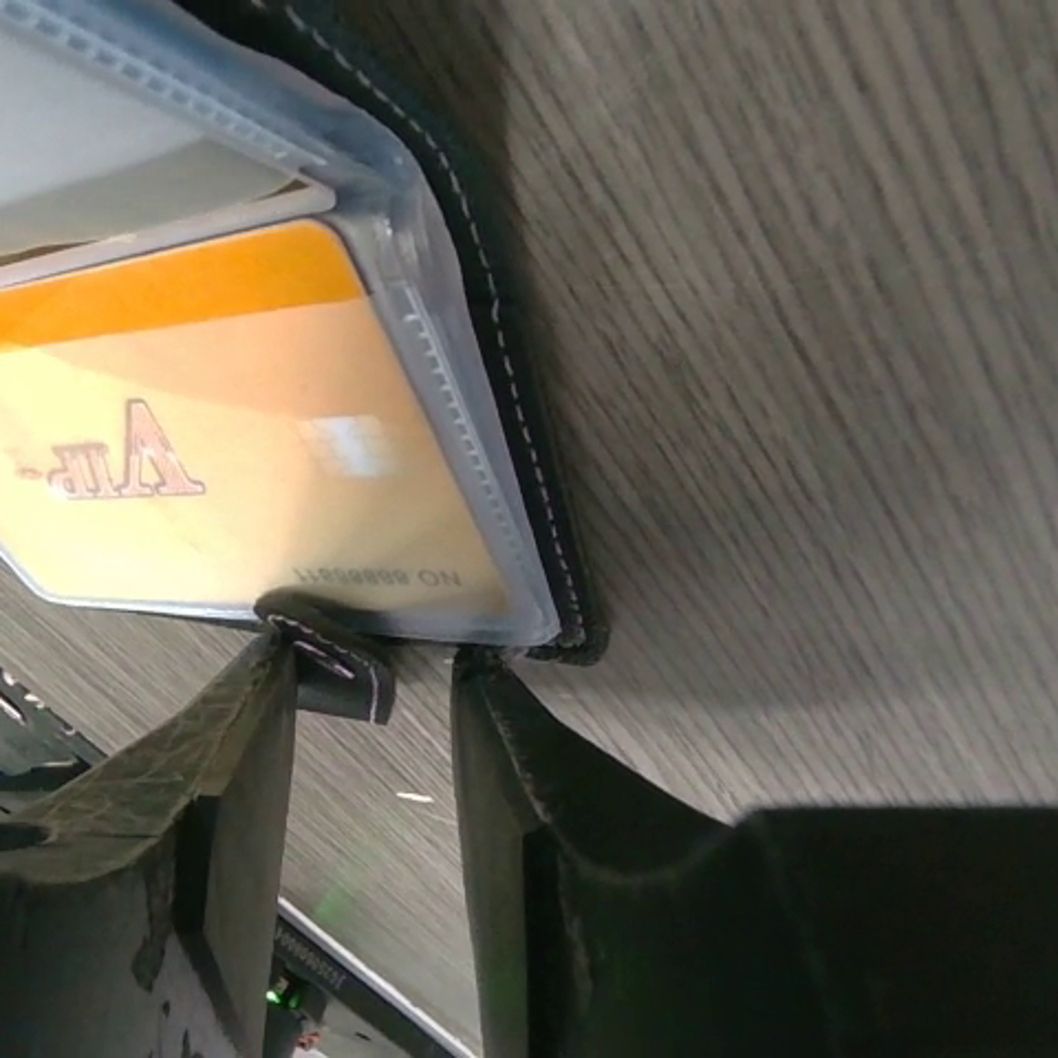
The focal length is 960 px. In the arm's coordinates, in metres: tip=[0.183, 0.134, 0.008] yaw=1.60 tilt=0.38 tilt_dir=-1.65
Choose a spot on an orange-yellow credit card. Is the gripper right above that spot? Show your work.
Orange-yellow credit card: pixel (150, 406)
Where the gripper would land: (370, 656)
Offset right in the image ≈ -0.024 m
Offset up in the image ≈ 0.050 m
Image right, in the arm's axes = (cos(yaw), sin(yaw)) = (cos(1.60), sin(1.60)) = (-0.029, 1.000)
Image up, in the arm's axes = (-sin(yaw), cos(yaw)) = (-1.000, -0.029)
Move = offset right · image right + offset up · image up = -0.024 · (-0.029, 1.000) + 0.050 · (-1.000, -0.029) = (-0.049, -0.025) m
Target = tip + move = (0.183, 0.134) + (-0.049, -0.025) = (0.134, 0.109) m
Length of the move = √((-0.049)² + (-0.025)²) = 0.055 m
Lined up (within 0.02 m)? 0.055 ≥ 0.02, so no
